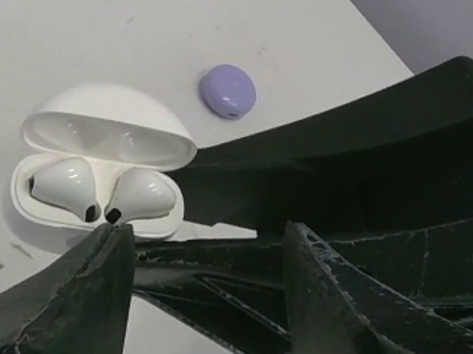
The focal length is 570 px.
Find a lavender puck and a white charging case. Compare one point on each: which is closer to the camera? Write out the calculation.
Lavender puck: pixel (227, 88), depth ≈ 48.9 cm
White charging case: pixel (112, 124), depth ≈ 14.6 cm
Depths: 14.6 < 48.9
Closer to the camera: white charging case
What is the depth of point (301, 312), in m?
0.12
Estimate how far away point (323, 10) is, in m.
0.64
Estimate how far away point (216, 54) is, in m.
0.53
